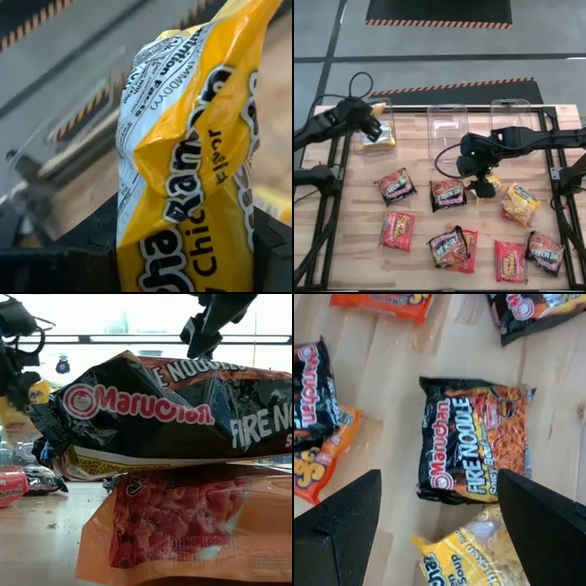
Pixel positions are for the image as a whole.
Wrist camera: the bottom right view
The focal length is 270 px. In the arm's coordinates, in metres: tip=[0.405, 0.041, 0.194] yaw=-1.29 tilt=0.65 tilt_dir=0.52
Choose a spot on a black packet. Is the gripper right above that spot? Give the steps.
Black packet: at (475, 440)
Spot straight below the gripper: (458, 502)
Gap right in the image ≈ 0.018 m
Gap up in the image ≈ 0.060 m
Image right, in the arm's axes = (cos(yaw), sin(yaw)) = (cos(-1.29), sin(-1.29)) = (0.277, -0.961)
Image up, in the arm's axes = (-sin(yaw), cos(yaw)) = (0.961, 0.277)
Move = gap right * image right + gap up * image up = 0.018 * (0.277, -0.961) + 0.060 * (0.961, 0.277) = (0.063, -0.001) m
Goal = tip + move = (0.405, 0.041) + (0.063, -0.001) = (0.468, 0.040) m
Length of the move = sqrt(0.063^2 + (-0.001)^2) = 0.063 m
Lined up (within 0.02 m)? 0.063 >= 0.02, so no
